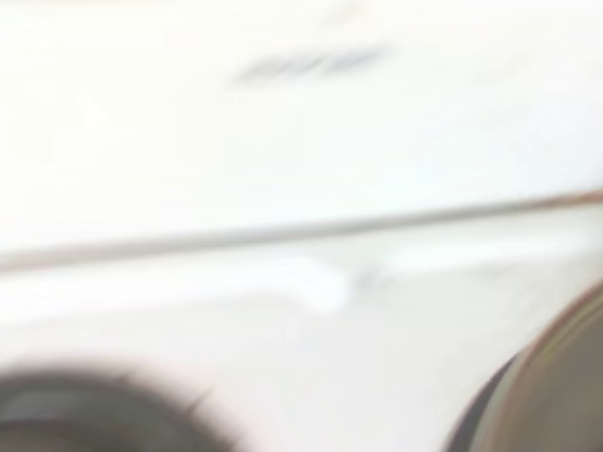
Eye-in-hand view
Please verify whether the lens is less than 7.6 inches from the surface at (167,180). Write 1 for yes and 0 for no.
0
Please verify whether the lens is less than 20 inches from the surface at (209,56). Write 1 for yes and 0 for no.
1
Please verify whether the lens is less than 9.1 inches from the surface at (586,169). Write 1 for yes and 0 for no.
0
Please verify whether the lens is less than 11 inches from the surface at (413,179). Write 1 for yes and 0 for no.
0
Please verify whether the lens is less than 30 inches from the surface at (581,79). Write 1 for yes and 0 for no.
1
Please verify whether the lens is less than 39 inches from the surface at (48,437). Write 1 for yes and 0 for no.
1
